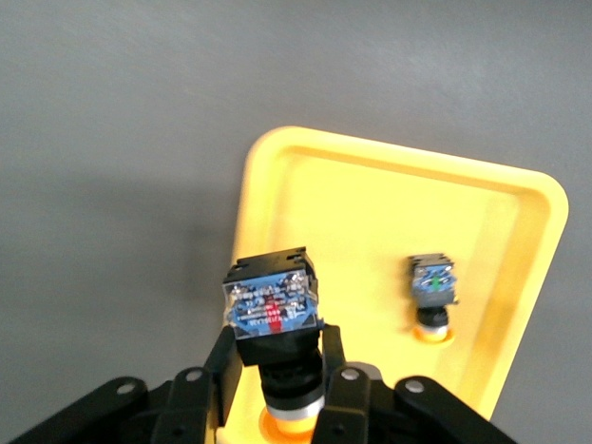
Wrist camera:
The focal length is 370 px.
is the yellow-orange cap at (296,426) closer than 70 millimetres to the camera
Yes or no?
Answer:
no
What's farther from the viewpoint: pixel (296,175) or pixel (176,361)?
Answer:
pixel (176,361)
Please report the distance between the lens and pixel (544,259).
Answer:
about 308 millimetres
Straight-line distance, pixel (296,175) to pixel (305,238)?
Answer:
about 58 millimetres
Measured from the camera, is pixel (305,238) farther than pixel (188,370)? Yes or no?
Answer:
yes
